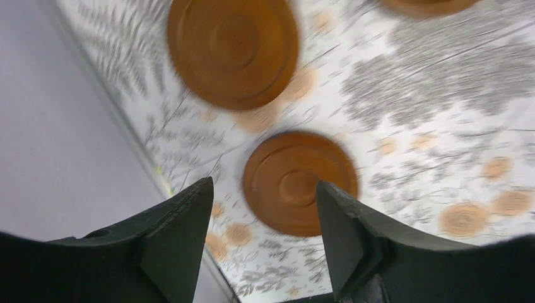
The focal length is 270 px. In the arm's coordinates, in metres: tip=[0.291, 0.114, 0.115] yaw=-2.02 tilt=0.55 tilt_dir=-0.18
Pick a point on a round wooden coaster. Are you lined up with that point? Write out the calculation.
Round wooden coaster: pixel (298, 158)
Spot straight below the gripper: (284, 137)
Gap right in the image ≈ 0.013 m
Gap up in the image ≈ -0.018 m
Image right, in the arm's axes = (cos(yaw), sin(yaw)) = (cos(-2.02), sin(-2.02)) = (-0.434, -0.901)
Image up, in the arm's axes = (-sin(yaw), cos(yaw)) = (0.901, -0.434)
Move = gap right × image right + gap up × image up = 0.013 × (-0.434, -0.901) + (-0.018) × (0.901, -0.434) = (-0.022, -0.004) m
Goal = tip + move = (0.291, 0.114) + (-0.022, -0.004) = (0.269, 0.110) m
Distance to move = √((-0.022)² + (-0.004)²) = 0.022 m
Lined up (within 0.02 m)? 0.022 ≥ 0.02, so no
